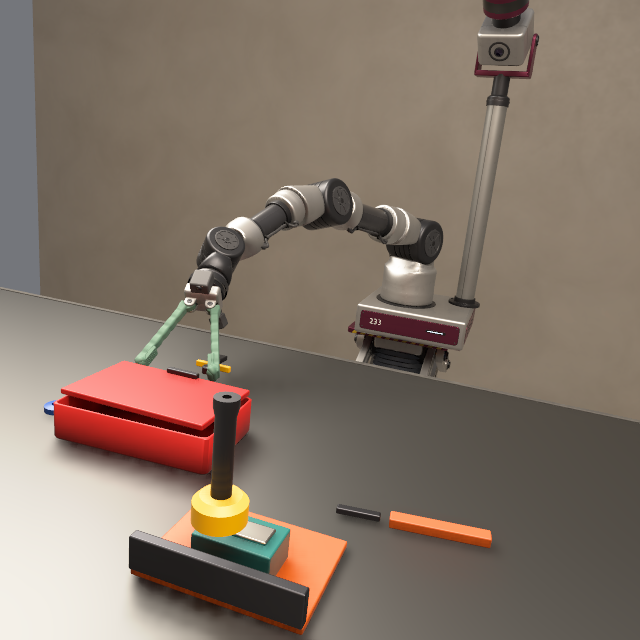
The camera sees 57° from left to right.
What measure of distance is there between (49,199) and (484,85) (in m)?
2.491

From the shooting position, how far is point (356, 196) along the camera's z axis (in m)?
1.358

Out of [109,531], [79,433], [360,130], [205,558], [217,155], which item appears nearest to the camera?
[205,558]

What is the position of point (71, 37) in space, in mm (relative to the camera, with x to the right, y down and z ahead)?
(-1338, -1521, 3193)

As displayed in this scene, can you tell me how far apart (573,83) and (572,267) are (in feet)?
2.523

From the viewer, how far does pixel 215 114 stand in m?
3.018

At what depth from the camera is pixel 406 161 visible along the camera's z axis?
2.756 metres

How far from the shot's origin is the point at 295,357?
1166 mm

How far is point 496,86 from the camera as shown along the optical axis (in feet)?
5.036

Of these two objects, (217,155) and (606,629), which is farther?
(217,155)

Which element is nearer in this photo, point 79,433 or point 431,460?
point 79,433

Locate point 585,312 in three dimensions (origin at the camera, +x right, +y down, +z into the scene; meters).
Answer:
(1.184, -0.033, 2.644)

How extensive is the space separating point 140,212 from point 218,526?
3.058 metres

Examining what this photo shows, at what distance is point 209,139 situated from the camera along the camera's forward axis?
305.9cm

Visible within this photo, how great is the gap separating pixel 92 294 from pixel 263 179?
1312 millimetres

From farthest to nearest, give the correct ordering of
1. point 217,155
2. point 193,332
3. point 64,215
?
point 64,215
point 217,155
point 193,332

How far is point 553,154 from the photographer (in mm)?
2547

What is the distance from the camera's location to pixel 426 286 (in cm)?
161.3

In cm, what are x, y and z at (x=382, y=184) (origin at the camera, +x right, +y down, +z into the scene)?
(29.7, -64.3, 281.7)

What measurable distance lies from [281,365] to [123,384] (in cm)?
36.2

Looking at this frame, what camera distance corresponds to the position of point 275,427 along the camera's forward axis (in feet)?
2.829

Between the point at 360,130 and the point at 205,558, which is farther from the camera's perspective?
the point at 360,130

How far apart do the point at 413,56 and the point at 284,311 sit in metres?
1.372
